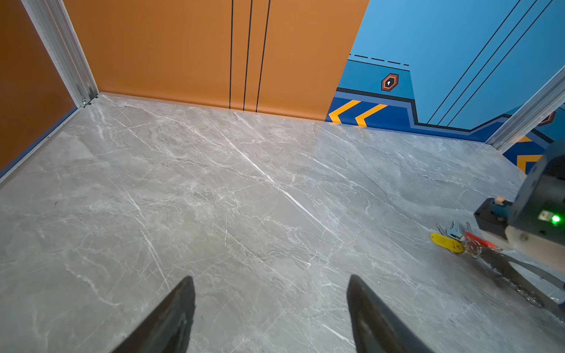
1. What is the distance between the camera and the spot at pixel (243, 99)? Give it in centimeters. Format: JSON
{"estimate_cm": 53.4}
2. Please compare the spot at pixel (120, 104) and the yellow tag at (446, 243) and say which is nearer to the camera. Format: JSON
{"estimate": "yellow tag at (446, 243)"}
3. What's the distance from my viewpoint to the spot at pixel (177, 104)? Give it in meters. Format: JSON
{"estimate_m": 0.476}
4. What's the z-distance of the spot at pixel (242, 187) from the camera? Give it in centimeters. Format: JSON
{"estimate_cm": 35.6}
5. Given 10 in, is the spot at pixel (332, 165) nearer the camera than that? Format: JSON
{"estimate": false}
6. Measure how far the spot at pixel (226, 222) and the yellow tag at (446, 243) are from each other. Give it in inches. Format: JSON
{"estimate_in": 14.7}
